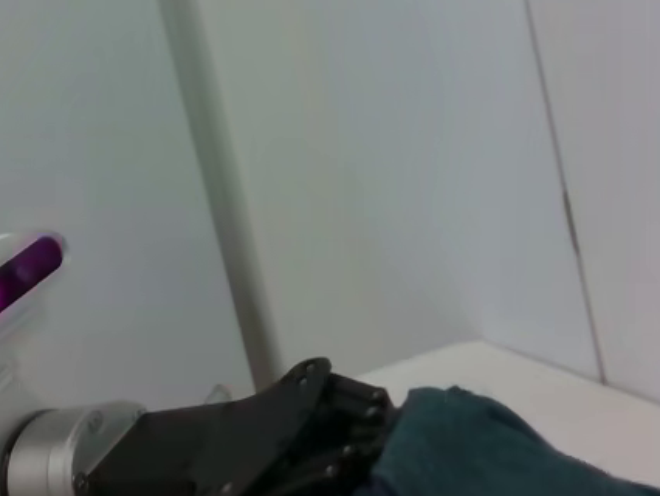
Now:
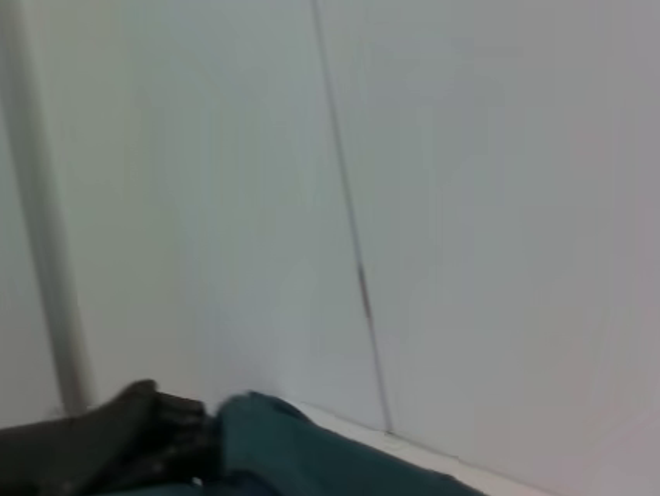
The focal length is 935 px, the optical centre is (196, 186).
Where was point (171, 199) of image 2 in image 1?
[346, 126]
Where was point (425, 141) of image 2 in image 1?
[648, 51]
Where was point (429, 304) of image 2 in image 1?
[654, 239]
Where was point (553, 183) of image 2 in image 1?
out of view
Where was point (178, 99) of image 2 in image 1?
[351, 18]
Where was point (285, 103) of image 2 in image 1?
[474, 15]
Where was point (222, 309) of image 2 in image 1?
[405, 242]
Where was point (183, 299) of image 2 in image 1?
[362, 232]
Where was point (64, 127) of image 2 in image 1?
[231, 55]
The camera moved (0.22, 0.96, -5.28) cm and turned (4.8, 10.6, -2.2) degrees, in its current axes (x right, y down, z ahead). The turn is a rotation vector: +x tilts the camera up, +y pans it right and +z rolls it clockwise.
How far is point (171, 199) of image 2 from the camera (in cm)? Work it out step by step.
In image 1: (346, 126)
Lens distortion: small
Without the rotation = (346, 126) rotated by (-4.8, -10.6, 2.2) degrees = (172, 207)
Disparity in y = 207 - 199 = 8 px, too small to triangulate
Depth by eye: about 109.4 cm
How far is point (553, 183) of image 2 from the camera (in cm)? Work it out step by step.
In image 1: out of view, so can't triangulate
Depth by eye: about 60.7 cm
